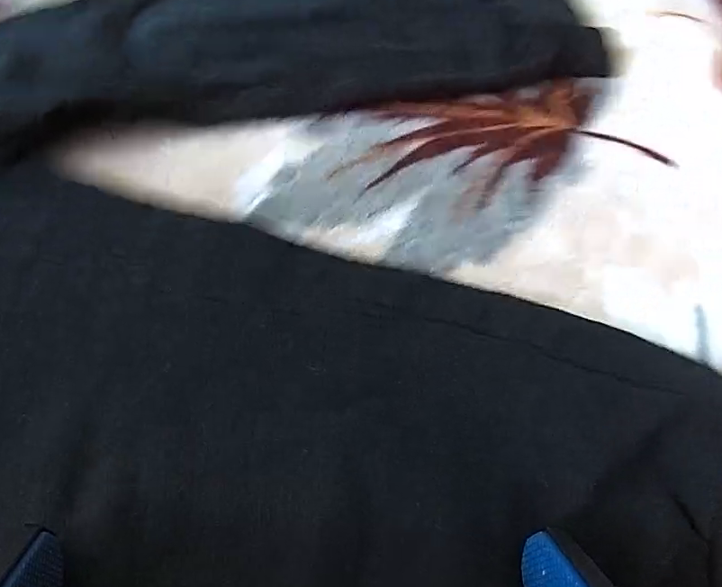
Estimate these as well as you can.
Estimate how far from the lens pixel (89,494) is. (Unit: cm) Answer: 10.3 centimeters
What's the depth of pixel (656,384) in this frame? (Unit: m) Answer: 0.118 meters
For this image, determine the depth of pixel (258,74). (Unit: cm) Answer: 19.8 centimeters
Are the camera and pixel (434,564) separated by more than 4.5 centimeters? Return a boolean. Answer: true
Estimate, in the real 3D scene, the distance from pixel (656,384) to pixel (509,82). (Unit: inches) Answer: 5.2 inches
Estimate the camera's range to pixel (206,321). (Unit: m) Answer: 0.130 meters
